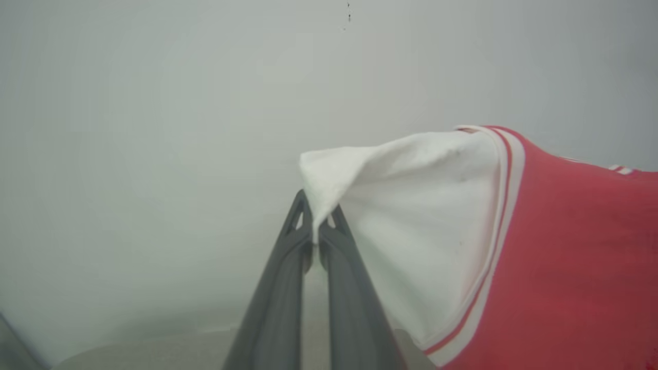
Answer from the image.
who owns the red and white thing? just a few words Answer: can't tell from the photo
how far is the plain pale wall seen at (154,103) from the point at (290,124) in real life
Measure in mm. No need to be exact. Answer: It's about 201 mm.
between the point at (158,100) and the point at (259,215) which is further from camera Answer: The point at (259,215), it's more distant.
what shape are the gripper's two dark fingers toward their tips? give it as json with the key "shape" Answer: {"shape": "tapered"}
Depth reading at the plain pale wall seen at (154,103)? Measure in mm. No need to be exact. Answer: 364 mm from the camera.
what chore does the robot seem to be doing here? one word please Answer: laundry
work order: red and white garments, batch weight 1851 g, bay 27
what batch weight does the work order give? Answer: the work order gives a batch weight of 1851 g.
